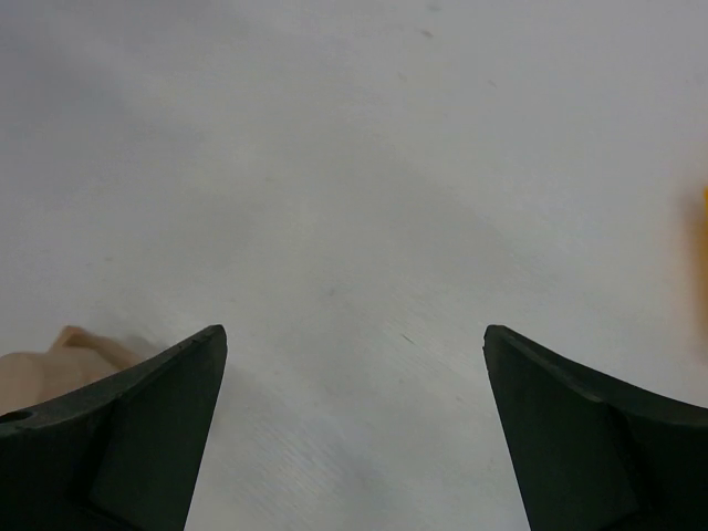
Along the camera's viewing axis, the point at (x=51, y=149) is 32.8 cm out.
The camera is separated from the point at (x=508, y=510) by 26.9 cm.
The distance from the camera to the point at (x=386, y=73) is 32.6 cm.
